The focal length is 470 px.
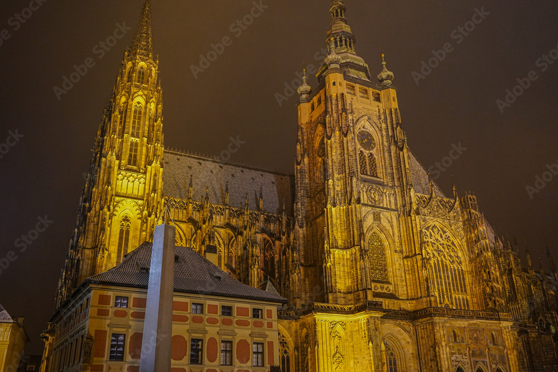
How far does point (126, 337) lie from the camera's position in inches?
917

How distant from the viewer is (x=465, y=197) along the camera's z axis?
4825 cm

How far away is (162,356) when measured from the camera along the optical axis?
15885mm

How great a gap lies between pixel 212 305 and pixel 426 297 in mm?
22066

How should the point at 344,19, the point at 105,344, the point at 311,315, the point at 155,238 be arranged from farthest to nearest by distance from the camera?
the point at 344,19 > the point at 311,315 > the point at 105,344 > the point at 155,238

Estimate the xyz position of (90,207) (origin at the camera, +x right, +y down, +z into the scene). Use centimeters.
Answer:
(-1561, 173, 3865)

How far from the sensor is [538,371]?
44.4 meters

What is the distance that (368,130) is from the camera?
48.1m

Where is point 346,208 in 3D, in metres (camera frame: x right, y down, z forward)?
(6.03, 1.99, 42.49)

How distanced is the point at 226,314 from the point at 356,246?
1706 cm

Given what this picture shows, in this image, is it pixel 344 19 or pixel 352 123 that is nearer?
pixel 352 123

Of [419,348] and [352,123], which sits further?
[352,123]

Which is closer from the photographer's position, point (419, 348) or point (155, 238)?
point (155, 238)

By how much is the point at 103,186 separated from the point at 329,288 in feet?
67.9

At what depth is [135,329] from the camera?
23.6 meters

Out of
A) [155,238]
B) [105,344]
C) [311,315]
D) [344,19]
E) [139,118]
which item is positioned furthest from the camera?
[344,19]

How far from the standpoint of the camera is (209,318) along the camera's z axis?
1016 inches

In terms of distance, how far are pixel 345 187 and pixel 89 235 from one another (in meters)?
22.3

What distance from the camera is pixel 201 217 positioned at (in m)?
44.0

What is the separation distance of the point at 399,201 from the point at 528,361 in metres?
18.6

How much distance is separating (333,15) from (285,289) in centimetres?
3471

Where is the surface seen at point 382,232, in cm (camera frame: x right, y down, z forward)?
(954, 427, 4395)

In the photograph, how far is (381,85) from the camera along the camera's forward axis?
5060 cm
